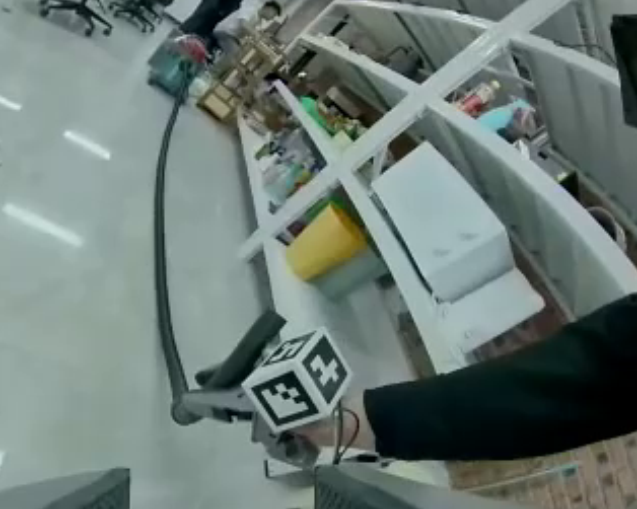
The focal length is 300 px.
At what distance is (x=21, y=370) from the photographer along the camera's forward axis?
1.371 ft

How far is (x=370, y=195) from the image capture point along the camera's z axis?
1.170 meters

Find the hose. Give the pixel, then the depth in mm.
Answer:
(163, 242), 1034 mm

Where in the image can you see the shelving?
(463, 67)

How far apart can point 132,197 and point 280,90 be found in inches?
61.58

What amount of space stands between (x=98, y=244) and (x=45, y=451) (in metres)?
0.642

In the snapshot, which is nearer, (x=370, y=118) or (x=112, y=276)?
(x=112, y=276)

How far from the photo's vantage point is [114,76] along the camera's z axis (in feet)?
5.547

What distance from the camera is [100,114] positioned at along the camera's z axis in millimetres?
1272

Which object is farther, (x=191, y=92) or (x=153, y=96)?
(x=191, y=92)

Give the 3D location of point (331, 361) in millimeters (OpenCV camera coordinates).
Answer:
(17, 110, 313)

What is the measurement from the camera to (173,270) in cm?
102.0

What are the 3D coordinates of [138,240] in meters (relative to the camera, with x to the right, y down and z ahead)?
(-0.618, -0.072, 0.967)

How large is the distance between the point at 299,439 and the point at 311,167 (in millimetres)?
1537

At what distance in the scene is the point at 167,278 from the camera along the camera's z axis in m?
0.965

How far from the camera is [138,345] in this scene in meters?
0.714

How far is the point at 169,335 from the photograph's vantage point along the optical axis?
2.570 ft

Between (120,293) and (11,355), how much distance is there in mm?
373

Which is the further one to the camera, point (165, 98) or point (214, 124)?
point (214, 124)
